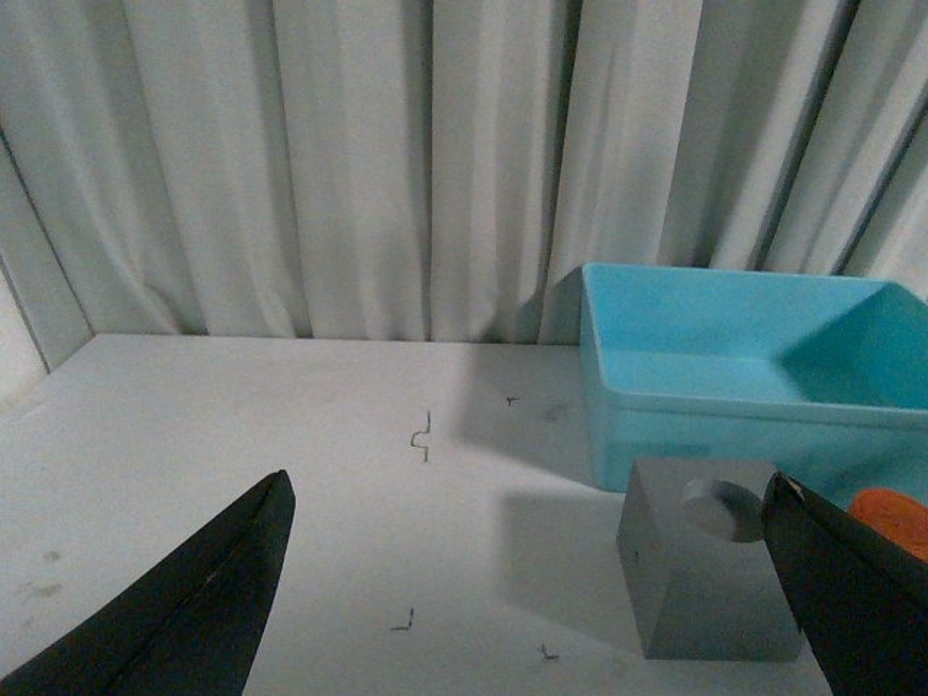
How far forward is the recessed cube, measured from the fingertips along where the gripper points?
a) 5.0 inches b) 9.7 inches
a) 5.0 inches
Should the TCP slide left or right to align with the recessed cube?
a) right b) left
a) right
